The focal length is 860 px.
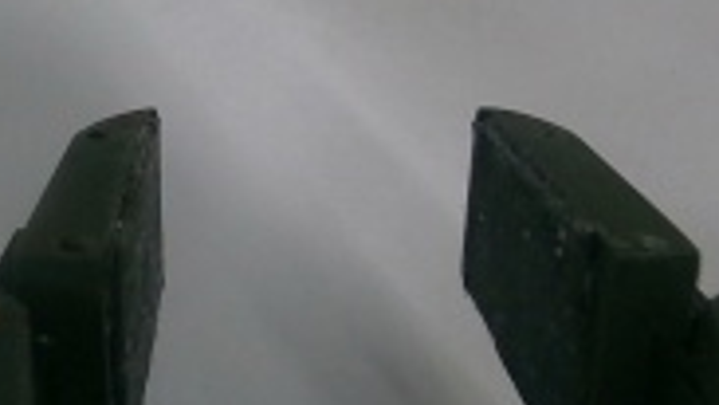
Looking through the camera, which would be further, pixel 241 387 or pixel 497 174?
pixel 241 387

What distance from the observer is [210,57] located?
0.580 ft

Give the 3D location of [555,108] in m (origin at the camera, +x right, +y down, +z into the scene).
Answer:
(0.036, -0.018, 0.163)

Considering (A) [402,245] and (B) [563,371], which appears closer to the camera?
(B) [563,371]

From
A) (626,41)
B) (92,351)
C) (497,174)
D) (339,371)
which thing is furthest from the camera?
(626,41)

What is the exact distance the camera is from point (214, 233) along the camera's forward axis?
0.158 meters

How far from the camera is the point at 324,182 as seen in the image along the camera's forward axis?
161 mm

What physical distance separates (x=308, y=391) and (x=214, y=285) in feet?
0.085

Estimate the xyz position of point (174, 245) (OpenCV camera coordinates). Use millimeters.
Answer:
(-35, 8, 158)

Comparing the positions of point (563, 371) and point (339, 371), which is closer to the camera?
point (563, 371)

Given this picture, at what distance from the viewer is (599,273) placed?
0.075 meters

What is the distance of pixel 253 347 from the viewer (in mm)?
148

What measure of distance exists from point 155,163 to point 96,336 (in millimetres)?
43

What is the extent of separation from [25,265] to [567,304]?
48 mm

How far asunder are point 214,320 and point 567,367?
0.270 feet

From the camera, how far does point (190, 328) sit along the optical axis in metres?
0.150

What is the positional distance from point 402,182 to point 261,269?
0.030m

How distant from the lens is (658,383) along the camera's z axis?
7.8cm

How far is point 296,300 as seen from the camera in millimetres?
151

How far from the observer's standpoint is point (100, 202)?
81mm

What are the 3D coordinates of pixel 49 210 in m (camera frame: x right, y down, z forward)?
(-0.030, 0.001, 0.079)

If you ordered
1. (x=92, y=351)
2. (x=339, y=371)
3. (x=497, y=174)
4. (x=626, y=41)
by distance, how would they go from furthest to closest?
(x=626, y=41) → (x=339, y=371) → (x=497, y=174) → (x=92, y=351)

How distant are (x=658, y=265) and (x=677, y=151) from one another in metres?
0.089
